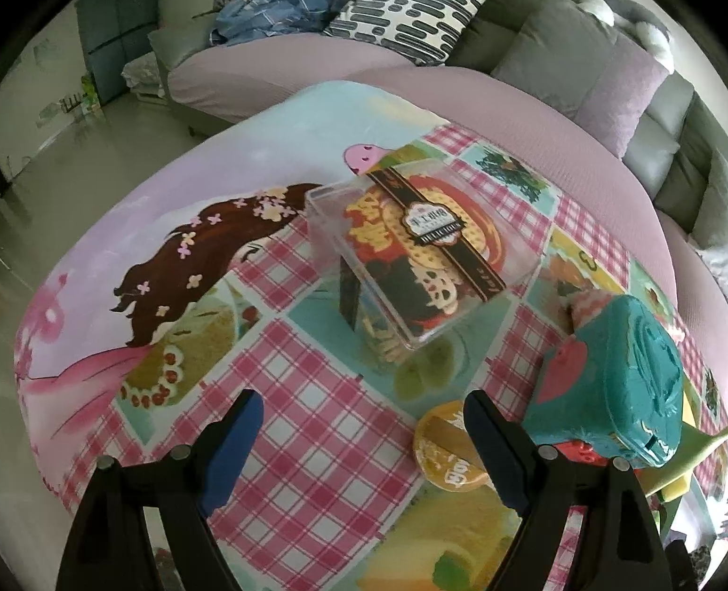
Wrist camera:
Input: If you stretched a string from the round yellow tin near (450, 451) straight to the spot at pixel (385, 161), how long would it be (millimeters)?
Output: Roughly 246 millimeters.
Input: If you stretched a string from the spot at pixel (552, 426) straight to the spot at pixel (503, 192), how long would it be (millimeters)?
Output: Roughly 230 millimeters.
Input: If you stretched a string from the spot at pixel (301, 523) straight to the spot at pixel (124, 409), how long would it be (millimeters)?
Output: Roughly 130 millimeters.
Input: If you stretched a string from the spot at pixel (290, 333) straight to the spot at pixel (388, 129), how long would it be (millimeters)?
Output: Roughly 259 millimeters.
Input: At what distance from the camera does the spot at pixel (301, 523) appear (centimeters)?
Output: About 11.2 centimeters.
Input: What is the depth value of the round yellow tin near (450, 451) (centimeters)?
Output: Maybe 12.6 centimeters.
